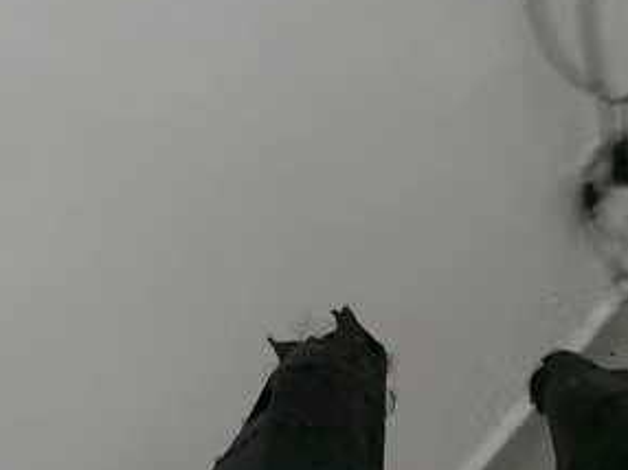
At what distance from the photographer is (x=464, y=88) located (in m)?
0.903

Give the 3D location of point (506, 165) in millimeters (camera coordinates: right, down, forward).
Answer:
(213, -75, 985)

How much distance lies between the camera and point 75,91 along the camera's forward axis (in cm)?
61.1

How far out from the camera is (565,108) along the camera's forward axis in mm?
1054

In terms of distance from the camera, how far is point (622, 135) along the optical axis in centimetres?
117.5

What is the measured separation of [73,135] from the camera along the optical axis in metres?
0.616

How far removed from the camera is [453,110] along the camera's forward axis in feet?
2.947

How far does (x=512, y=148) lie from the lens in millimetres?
989

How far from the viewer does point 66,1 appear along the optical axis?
595mm

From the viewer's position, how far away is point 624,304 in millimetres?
1275
